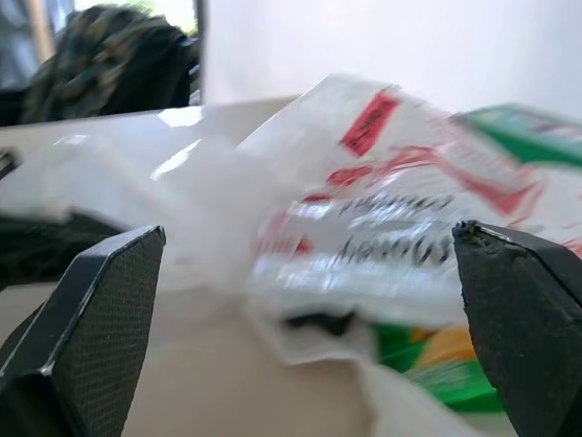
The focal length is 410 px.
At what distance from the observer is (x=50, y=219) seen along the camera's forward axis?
0.162 metres

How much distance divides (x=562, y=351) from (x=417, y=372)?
0.460 feet

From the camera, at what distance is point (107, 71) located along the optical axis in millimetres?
905

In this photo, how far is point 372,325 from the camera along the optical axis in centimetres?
21.1

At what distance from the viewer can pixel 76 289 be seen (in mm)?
65

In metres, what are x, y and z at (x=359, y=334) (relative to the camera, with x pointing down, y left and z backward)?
(0.058, -0.034, -0.211)

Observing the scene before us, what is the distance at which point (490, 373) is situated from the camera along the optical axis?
86 mm

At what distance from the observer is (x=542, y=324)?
6.9cm

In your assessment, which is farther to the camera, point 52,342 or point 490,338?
point 490,338

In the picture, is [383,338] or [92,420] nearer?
[92,420]

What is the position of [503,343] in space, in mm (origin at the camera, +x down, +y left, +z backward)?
(24, -40, -81)

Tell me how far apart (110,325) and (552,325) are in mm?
71

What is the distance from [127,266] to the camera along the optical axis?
79mm

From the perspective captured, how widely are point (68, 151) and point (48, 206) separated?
24 millimetres

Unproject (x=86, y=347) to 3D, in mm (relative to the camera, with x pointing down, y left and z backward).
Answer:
(20, 31, -61)

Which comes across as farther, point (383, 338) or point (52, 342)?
point (383, 338)

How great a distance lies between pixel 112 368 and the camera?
69mm

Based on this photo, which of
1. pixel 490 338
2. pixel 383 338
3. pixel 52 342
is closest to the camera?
pixel 52 342

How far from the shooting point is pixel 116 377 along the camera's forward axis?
0.071 metres

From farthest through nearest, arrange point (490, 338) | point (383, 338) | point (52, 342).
point (383, 338), point (490, 338), point (52, 342)

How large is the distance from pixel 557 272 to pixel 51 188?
0.562ft

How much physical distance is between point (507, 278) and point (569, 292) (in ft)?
0.043
